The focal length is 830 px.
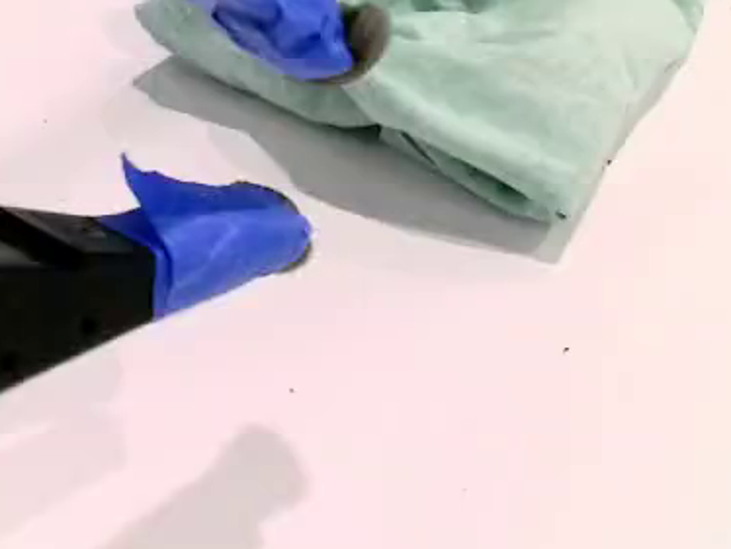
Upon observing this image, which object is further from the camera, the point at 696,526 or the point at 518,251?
the point at 518,251

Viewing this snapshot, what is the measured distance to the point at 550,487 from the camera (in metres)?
0.150

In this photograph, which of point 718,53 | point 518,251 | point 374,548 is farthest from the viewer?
point 718,53

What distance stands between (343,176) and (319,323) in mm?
62

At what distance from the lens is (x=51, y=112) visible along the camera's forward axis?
26.2 cm

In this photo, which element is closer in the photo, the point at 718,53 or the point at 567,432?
the point at 567,432

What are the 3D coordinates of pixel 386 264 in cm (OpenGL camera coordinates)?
(0.5, 0.3, -20.0)

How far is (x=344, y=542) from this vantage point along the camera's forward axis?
0.145 m

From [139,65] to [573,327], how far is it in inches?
7.28

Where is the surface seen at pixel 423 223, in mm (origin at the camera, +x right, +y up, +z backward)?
(15, 14, -212)

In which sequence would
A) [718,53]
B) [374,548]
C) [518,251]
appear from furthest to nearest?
1. [718,53]
2. [518,251]
3. [374,548]

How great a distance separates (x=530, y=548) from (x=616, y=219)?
3.97 inches

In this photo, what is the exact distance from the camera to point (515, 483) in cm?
15.1

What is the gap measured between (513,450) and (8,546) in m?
0.087

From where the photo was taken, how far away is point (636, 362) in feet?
0.567

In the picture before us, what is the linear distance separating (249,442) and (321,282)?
1.93 inches

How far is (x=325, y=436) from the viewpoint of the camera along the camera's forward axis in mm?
161

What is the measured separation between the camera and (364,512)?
148mm

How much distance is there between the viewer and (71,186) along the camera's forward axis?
0.752 ft

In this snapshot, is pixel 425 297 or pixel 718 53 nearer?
pixel 425 297

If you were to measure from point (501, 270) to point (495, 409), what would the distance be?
44 millimetres

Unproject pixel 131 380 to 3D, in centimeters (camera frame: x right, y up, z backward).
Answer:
(-4.7, -2.3, -17.4)

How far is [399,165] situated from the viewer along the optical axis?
0.766 feet
